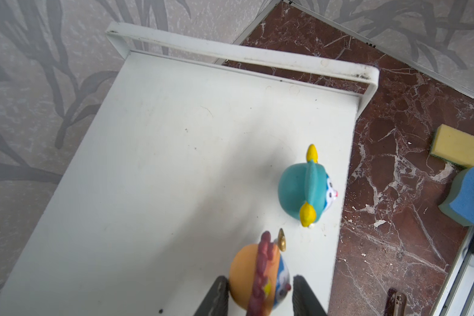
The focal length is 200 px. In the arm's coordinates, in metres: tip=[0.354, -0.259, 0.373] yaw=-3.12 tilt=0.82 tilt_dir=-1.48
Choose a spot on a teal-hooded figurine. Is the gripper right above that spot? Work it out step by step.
Teal-hooded figurine: pixel (307, 192)
Where the gripper would land: (259, 289)
Gap right in the picture ≈ 0.023 m
Gap up in the picture ≈ 0.038 m
Picture right, in the arm's axes = (cos(yaw), sin(yaw)) = (cos(-3.12), sin(-3.12)) = (-1.000, -0.022)
Picture up, in the arm's axes = (-sin(yaw), cos(yaw)) = (0.022, -1.000)
Move = gap right × picture right + gap up × picture up = 0.023 × (-1.000, -0.022) + 0.038 × (0.022, -1.000) = (-0.022, -0.039) m
New position = tip + move = (0.354, -0.259) + (-0.022, -0.039) = (0.332, -0.298) m
Length of the move = √((-0.022)² + (-0.039)²) = 0.045 m
Lined up (within 0.02 m)? 0.045 ≥ 0.02, so no
